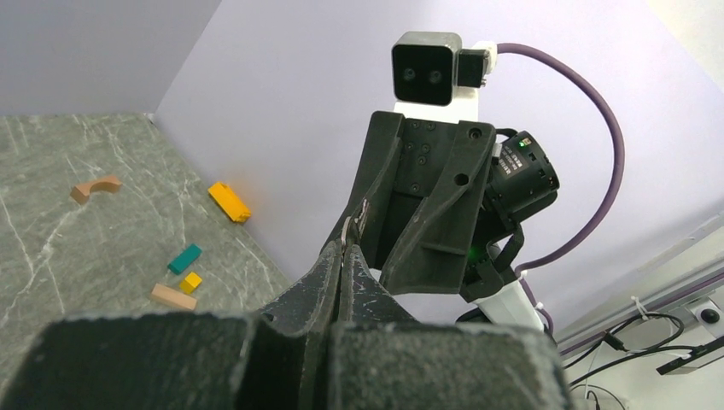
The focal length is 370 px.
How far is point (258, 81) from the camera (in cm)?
82.2
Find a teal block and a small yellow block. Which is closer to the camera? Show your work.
Teal block: pixel (184, 260), depth ≈ 70.0 cm
Small yellow block: pixel (222, 194), depth ≈ 87.4 cm
Comparison: 70.0 < 87.4
Answer: teal block
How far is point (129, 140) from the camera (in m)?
0.811
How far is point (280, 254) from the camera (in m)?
0.917
